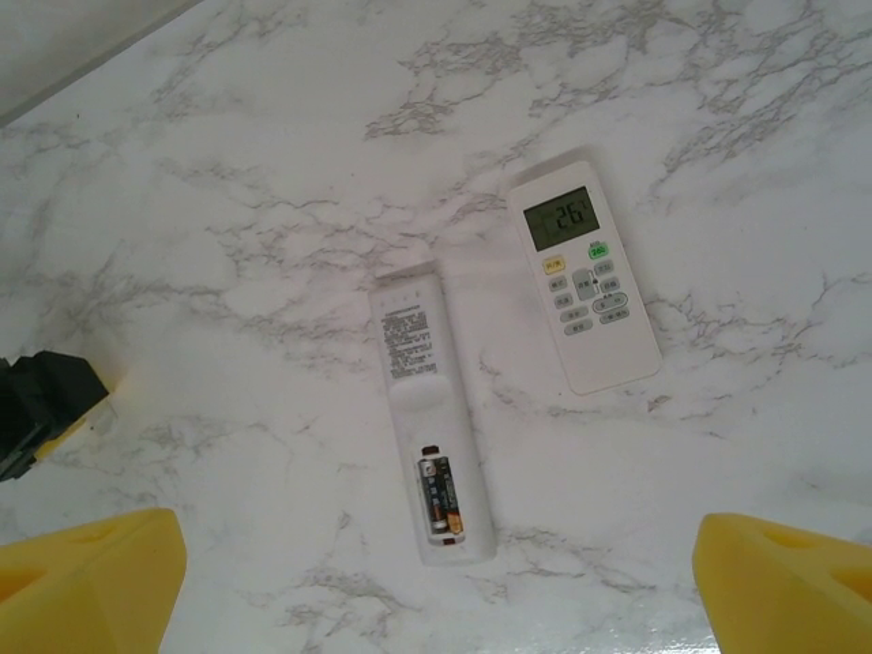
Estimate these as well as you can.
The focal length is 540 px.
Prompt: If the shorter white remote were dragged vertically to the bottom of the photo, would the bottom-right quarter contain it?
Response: yes

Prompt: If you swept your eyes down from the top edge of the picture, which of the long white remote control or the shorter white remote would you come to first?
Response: the shorter white remote

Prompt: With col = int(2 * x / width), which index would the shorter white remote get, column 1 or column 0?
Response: column 1

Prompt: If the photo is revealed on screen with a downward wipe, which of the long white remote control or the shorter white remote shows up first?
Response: the shorter white remote

